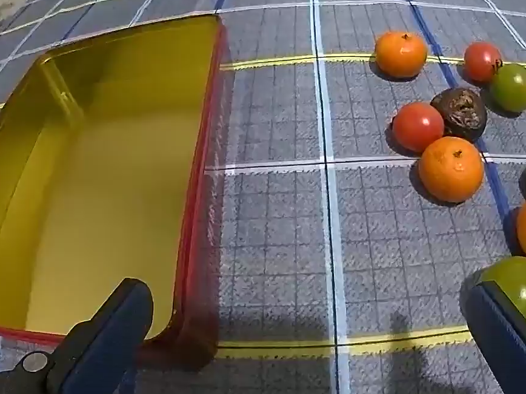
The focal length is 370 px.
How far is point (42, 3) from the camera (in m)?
0.474
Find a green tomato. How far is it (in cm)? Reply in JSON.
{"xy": [520, 278], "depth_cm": 14.0}
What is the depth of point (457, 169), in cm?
18.5
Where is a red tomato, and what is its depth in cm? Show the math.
Pixel: (419, 125)
Opposite edges: (396, 141), (437, 110)
Size in pixels = √((437 − 396)² + (141 − 110)²) = 51 px
True size ≈ 3.1 cm
Distance from the camera = focal length × true size ÷ size in pixels = 370 × 3.1 ÷ 51 = 22.5 cm
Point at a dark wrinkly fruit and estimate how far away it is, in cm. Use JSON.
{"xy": [463, 111], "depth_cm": 21.7}
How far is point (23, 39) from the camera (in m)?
0.389
